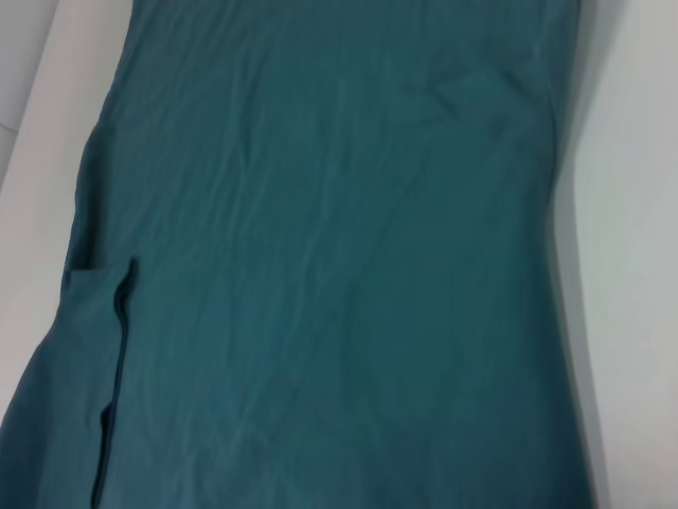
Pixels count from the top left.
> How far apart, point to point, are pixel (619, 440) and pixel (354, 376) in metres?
roughly 0.114 m
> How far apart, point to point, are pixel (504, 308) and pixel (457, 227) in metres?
roughly 0.044 m
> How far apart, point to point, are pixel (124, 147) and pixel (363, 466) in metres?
roughly 0.443 m
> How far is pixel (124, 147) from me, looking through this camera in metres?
roughly 0.600 m
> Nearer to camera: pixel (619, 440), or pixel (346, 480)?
pixel (619, 440)
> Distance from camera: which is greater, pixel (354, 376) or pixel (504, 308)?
pixel (354, 376)
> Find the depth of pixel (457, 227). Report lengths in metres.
roughly 0.266 m
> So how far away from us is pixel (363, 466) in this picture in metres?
roughly 0.257 m
